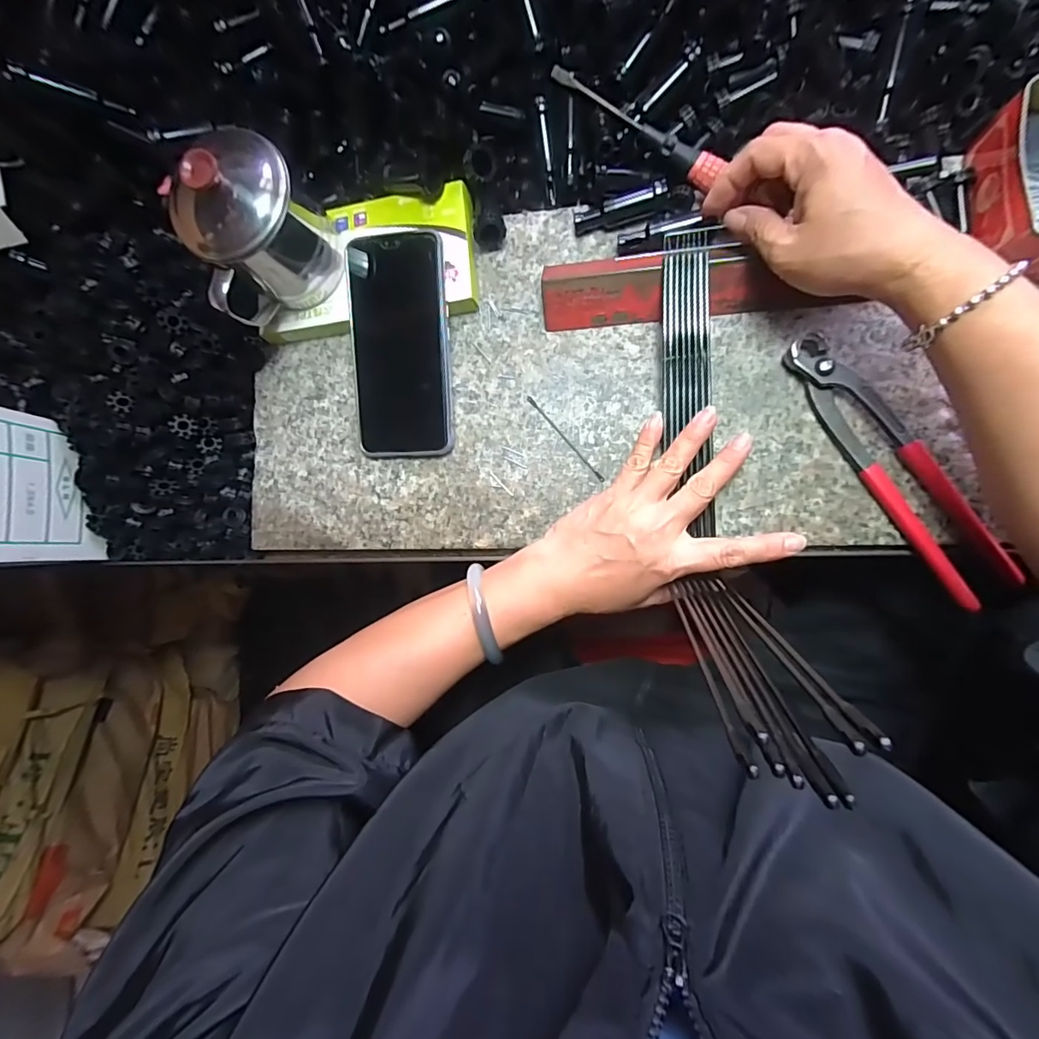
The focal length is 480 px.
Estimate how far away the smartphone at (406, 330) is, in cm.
36.2
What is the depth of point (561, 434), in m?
0.353
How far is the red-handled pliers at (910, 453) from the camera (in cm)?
31.0
